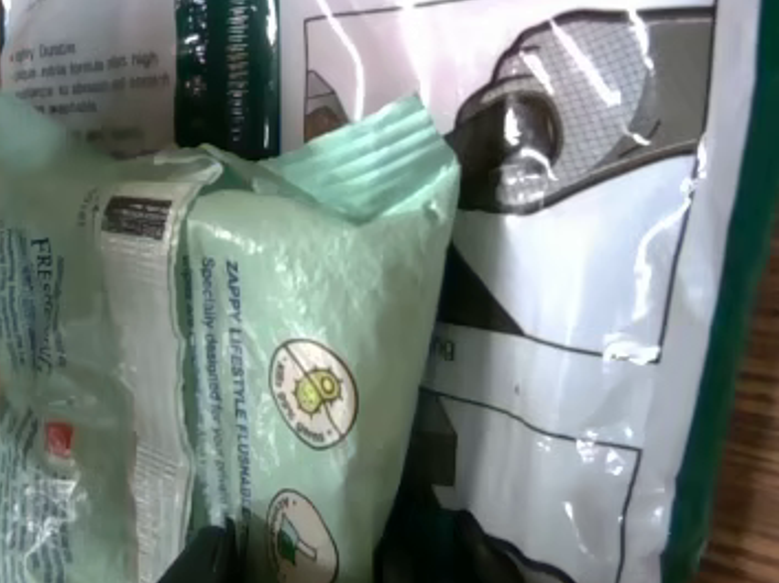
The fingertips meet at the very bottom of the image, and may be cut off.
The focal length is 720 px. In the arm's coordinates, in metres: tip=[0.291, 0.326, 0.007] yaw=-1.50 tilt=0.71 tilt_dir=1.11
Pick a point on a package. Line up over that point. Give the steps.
Package: pixel (593, 27)
Where the gripper would land: (304, 559)
Error right in the image ≈ 0.035 m
Error up in the image ≈ 0.063 m
Image right, in the arm's axes = (cos(yaw), sin(yaw)) = (cos(-1.50), sin(-1.50)) = (0.071, -0.997)
Image up, in the arm's axes = (-sin(yaw), cos(yaw)) = (0.997, 0.071)
Move = error right × image right + error up × image up = 0.035 × (0.071, -0.997) + 0.063 × (0.997, 0.071) = (0.065, -0.030) m
New position = tip + move = (0.291, 0.326) + (0.065, -0.030) = (0.356, 0.296) m
Distance to move = √(0.065² + (-0.030)²) = 0.072 m
Lined up to begin with (within 0.02 m)? 0.072 ≥ 0.02, so no
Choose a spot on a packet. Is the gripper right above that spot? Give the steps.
Packet: pixel (212, 280)
Where the gripper would land: (304, 559)
Error right in the image ≈ -0.004 m
Error up in the image ≈ 0.037 m
Image right, in the arm's axes = (cos(yaw), sin(yaw)) = (cos(-1.50), sin(-1.50)) = (0.071, -0.997)
Image up, in the arm's axes = (-sin(yaw), cos(yaw)) = (0.997, 0.071)
Move = error right × image right + error up × image up = -0.004 × (0.071, -0.997) + 0.037 × (0.997, 0.071) = (0.037, 0.007) m
New position = tip + move = (0.291, 0.326) + (0.037, 0.007) = (0.328, 0.333) m
Distance to move = √(0.037² + 0.007²) = 0.038 m
Lined up (within 0.02 m)? 0.038 ≥ 0.02, so no
